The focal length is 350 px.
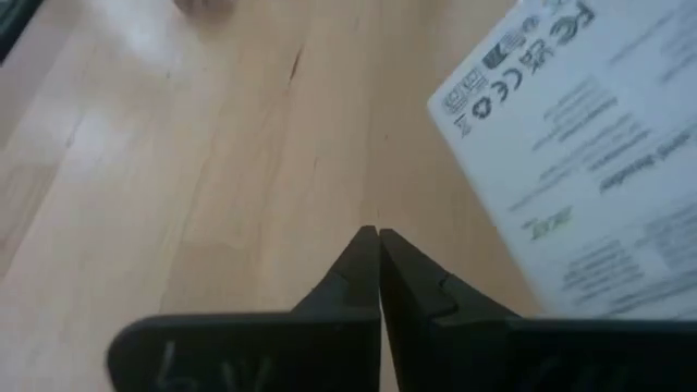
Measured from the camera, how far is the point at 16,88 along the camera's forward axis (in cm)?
24.6

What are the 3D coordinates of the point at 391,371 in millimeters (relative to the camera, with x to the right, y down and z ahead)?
(18, 74, 148)

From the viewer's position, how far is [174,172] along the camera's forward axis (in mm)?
202

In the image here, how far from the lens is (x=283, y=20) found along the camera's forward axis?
24.8cm

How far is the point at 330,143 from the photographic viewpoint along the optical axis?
0.200 metres

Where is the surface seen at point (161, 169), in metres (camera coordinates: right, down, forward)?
(-0.108, -0.015, 0.204)

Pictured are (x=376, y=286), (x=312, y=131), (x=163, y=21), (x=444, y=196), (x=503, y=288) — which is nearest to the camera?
(x=376, y=286)

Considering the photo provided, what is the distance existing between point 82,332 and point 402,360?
0.169 m

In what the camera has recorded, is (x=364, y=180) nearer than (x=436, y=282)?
No

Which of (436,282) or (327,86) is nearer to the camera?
(436,282)

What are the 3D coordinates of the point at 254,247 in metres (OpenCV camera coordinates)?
(-0.047, 0.026, 0.178)

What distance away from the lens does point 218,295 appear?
6.65 inches

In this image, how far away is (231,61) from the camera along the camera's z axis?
23.6cm

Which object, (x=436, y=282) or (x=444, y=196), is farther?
(x=444, y=196)

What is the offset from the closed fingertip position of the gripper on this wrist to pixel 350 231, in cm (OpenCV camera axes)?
(-1.0, -0.1, 6.7)

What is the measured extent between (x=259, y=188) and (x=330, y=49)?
106 millimetres

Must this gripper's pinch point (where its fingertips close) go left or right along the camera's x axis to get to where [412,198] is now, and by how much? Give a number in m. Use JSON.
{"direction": "right", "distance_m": 0.022}

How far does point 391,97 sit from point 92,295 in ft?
0.623

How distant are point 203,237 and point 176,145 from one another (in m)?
0.064

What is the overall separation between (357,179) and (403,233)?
38 mm

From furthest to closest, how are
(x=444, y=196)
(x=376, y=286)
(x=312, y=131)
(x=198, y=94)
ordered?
(x=198, y=94) > (x=312, y=131) > (x=444, y=196) > (x=376, y=286)

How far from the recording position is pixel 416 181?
7.26 inches

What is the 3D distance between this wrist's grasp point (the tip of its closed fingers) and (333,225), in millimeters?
72

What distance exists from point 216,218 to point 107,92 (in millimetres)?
132

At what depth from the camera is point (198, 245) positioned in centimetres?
18.1

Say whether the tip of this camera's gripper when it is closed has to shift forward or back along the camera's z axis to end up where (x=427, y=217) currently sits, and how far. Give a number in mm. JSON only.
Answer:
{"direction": "forward", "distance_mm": 66}

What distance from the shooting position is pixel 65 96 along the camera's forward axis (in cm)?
23.8
